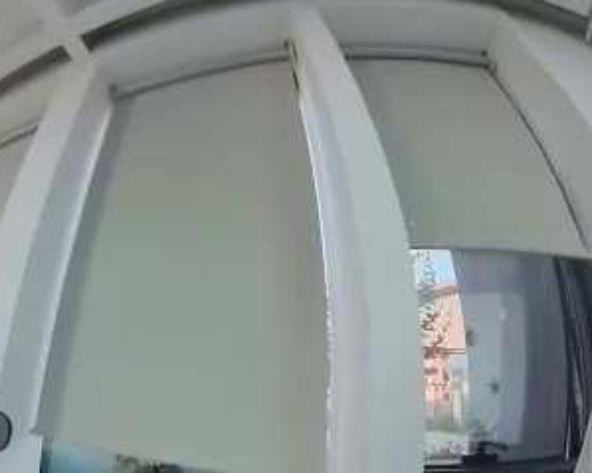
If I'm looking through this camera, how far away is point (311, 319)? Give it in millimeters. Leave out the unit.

667

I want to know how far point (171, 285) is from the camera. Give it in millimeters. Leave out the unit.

690

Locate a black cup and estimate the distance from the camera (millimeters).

not in this picture

